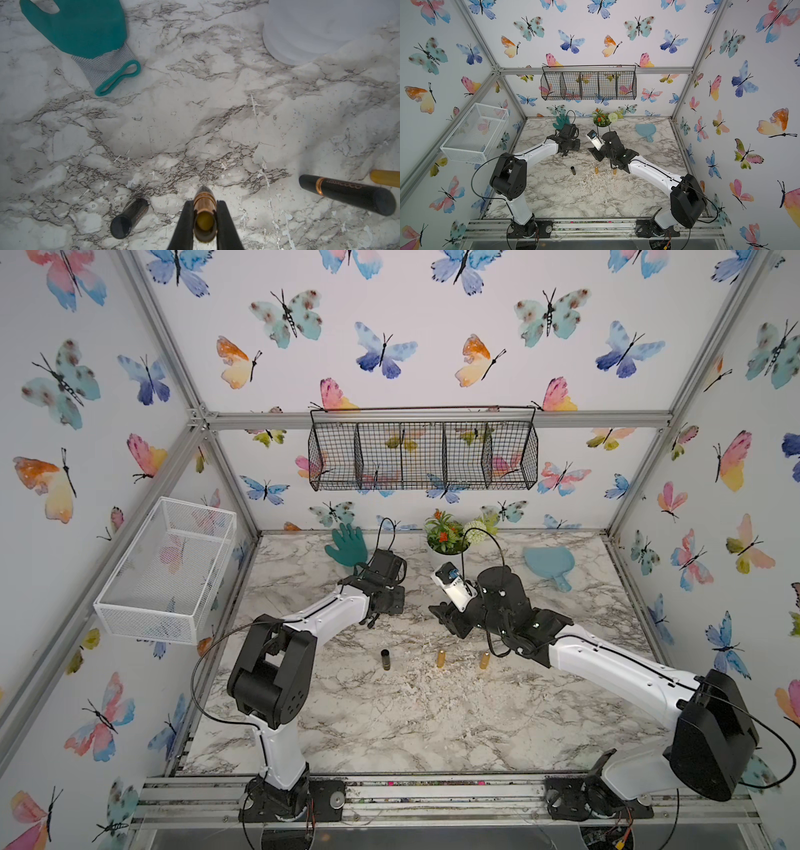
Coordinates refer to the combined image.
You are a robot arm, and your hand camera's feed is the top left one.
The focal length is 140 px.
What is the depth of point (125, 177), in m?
0.177
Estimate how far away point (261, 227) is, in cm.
17.7
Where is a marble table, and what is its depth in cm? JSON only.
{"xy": [195, 108], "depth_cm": 19.4}
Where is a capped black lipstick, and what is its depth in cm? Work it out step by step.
Location: (346, 195)
Endpoints: (344, 203), (351, 182)
Size in pixels = √((351 − 344)² + (203 − 182)²) = 22 px
True size ≈ 2.0 cm
Distance = focal length × true size ÷ size in pixels = 140 × 2.0 ÷ 22 = 12.7 cm
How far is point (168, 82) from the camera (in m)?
0.198
